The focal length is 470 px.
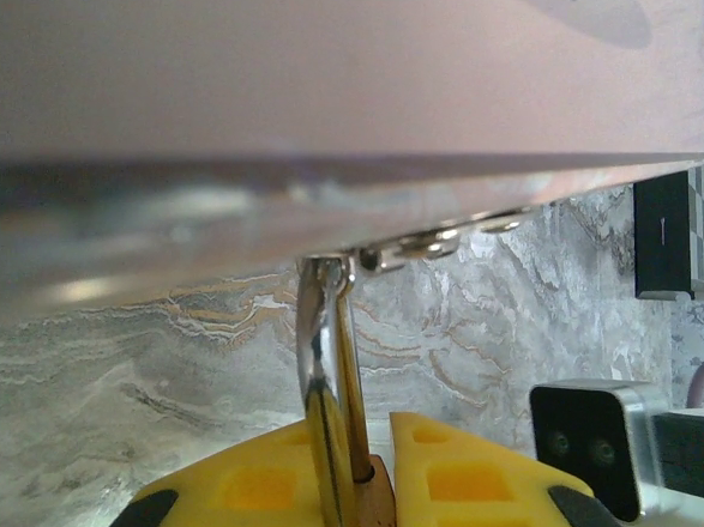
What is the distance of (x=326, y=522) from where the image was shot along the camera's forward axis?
2.39 inches

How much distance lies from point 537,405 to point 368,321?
0.211 feet

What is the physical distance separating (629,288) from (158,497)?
1.425 feet

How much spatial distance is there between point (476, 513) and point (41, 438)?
0.079 m

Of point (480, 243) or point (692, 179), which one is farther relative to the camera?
point (692, 179)

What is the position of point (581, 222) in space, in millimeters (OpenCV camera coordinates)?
(155, -28, 320)

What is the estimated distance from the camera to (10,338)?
83mm

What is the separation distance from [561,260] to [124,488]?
0.873ft

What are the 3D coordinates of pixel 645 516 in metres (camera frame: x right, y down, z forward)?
(0.086, 0.074, 0.138)

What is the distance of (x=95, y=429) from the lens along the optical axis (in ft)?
0.306

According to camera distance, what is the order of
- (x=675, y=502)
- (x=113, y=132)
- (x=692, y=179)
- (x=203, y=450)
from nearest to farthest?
(x=113, y=132), (x=203, y=450), (x=675, y=502), (x=692, y=179)

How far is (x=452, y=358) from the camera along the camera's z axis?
0.194 m

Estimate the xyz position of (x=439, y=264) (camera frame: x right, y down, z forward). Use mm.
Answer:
(35, 0, 189)

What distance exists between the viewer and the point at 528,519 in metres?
0.056

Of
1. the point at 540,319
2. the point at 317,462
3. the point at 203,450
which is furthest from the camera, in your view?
the point at 540,319

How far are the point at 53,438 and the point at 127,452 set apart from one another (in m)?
0.015

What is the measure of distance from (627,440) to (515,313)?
10.5 centimetres

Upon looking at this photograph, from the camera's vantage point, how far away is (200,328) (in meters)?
0.111

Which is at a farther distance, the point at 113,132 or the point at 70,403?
the point at 70,403

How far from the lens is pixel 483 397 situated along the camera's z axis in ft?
0.697

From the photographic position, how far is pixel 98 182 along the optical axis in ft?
0.143

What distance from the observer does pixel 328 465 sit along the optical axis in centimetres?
6.5
